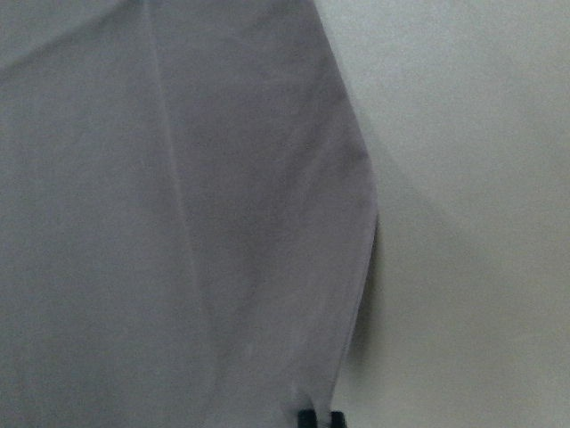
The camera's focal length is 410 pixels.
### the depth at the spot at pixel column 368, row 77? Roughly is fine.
0.25 m

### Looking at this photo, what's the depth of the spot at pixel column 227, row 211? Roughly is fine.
0.26 m

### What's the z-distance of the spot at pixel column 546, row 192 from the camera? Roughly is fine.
0.22 m

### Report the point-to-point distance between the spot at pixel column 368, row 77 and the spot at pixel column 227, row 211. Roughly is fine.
0.12 m

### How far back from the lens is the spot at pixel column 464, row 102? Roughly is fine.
0.23 m

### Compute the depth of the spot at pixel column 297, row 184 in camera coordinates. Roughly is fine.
0.25 m

